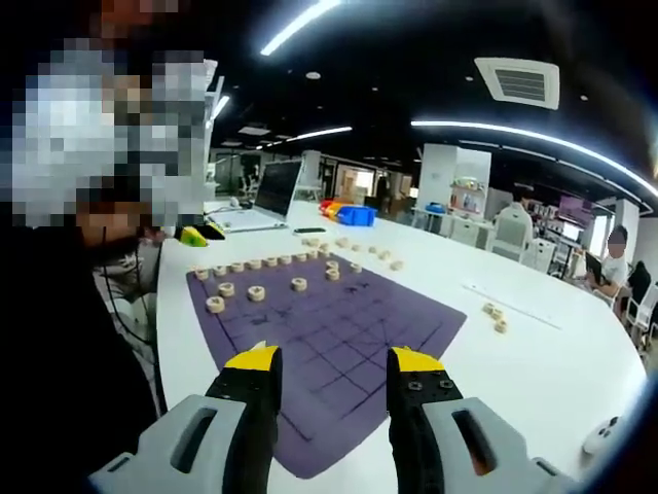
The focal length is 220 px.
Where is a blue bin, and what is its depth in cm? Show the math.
Position in the image: (351, 215)
Edges: (336, 216), (374, 216)
Apparent span = 374 - 336 = 38 px
True span ~ 18.6 cm
Depth = focal length * true span / apparent span = 220 * 18.6 / 38 = 107.7 cm
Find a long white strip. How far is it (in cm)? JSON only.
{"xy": [501, 129], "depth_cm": 250.8}
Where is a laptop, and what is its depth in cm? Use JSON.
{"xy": [275, 195], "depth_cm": 87.4}
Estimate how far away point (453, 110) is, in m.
2.69
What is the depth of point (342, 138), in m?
5.26
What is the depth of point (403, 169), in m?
5.38
